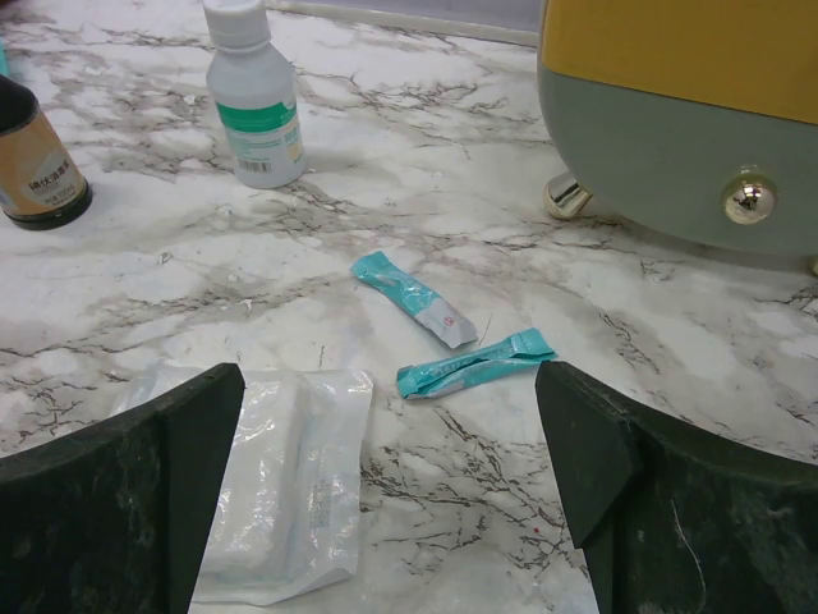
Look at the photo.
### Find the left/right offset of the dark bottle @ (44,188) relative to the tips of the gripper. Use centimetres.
18.6 centimetres left

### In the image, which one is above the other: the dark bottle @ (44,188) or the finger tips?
The dark bottle @ (44,188)

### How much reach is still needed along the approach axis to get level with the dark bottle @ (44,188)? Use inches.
Approximately 5.5 inches

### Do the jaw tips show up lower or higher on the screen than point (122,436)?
Higher

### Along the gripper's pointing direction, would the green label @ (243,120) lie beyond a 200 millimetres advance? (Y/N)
N

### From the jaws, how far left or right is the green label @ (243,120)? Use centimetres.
8.1 centimetres left

